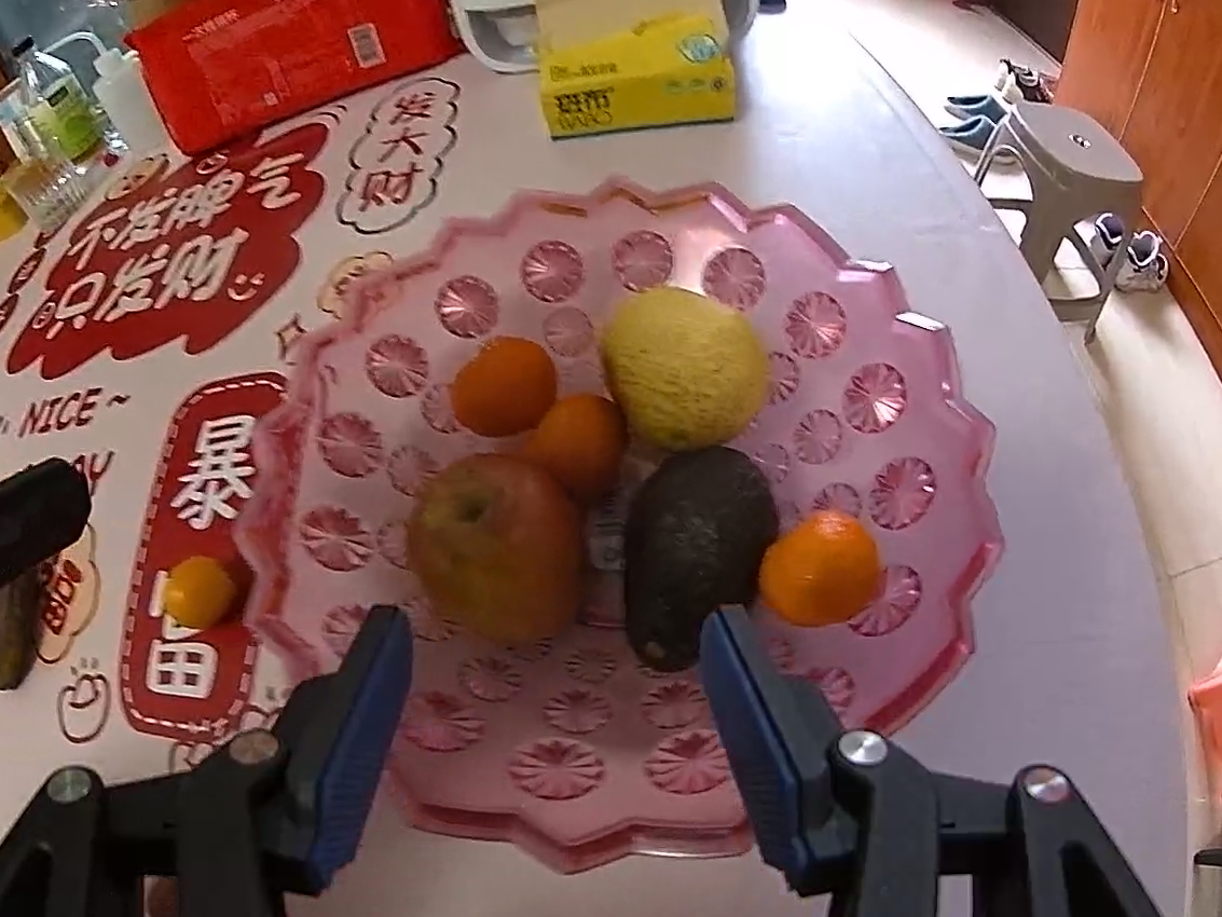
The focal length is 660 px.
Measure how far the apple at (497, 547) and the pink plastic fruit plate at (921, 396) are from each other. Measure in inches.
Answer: 6.6
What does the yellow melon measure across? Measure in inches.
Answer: 2.4
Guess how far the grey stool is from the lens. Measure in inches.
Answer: 32.5
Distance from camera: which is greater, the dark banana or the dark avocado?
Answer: dark banana
